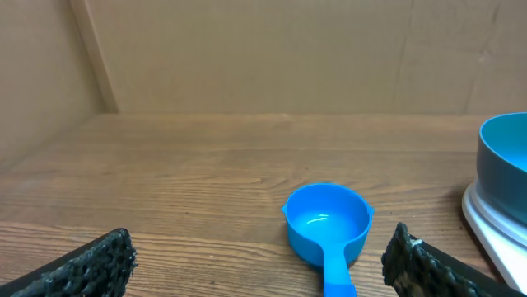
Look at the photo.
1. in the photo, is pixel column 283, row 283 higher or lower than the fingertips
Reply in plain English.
In the photo, pixel column 283, row 283 appears lower than the fingertips.
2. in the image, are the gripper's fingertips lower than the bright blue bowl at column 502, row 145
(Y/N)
Y.
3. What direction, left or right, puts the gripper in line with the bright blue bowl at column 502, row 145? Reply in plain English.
From what I can see, right.
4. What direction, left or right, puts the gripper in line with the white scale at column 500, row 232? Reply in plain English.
From what I can see, right.
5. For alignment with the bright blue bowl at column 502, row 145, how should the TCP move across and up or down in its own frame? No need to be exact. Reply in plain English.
The gripper should go 284 mm to the right and 63 mm down.
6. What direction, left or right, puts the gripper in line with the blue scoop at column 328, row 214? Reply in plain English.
From what I can see, right.
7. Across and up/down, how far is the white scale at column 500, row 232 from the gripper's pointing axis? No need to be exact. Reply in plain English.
To center the white scale at column 500, row 232 on the tool axis, the gripper moves 237 mm to the right and 119 mm down.
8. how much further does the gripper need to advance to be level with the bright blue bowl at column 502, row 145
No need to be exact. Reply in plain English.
The bright blue bowl at column 502, row 145: 215 mm.
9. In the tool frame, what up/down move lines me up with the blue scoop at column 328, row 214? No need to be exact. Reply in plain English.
The up/down move of the end effector in its own frame that lines it up with the blue scoop at column 328, row 214 is 135 mm down.
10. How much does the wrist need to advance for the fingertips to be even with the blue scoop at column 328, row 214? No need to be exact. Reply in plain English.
Something like 178 mm.
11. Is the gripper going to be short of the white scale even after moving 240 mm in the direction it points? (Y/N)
N
